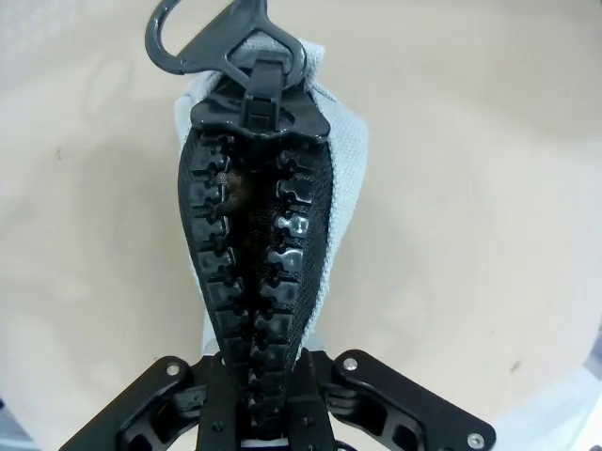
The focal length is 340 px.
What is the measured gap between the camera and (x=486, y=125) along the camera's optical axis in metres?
0.165

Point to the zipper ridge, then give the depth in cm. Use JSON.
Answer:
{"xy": [256, 236], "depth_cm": 8.6}

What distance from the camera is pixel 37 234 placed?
0.707 ft

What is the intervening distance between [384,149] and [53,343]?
302 millimetres

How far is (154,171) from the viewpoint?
7.56 inches

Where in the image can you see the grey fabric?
(343,141)

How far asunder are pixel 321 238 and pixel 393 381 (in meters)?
0.048

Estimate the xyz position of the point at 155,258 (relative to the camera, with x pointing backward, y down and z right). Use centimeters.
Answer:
(-20.7, 1.5, -8.9)

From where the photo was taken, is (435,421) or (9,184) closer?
(435,421)

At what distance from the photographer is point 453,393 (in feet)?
0.683

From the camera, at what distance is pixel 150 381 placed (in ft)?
0.299

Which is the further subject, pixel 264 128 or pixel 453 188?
pixel 453 188

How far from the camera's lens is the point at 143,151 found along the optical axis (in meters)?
0.190

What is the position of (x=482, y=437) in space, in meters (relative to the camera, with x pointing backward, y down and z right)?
(-0.069, 0.052, 0.048)

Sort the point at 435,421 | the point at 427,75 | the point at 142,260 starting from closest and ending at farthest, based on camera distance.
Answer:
the point at 435,421 → the point at 427,75 → the point at 142,260

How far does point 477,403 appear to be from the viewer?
20.8 centimetres

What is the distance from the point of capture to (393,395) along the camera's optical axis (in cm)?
8.8

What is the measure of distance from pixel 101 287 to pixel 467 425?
0.235m

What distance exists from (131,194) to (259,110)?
0.146 m
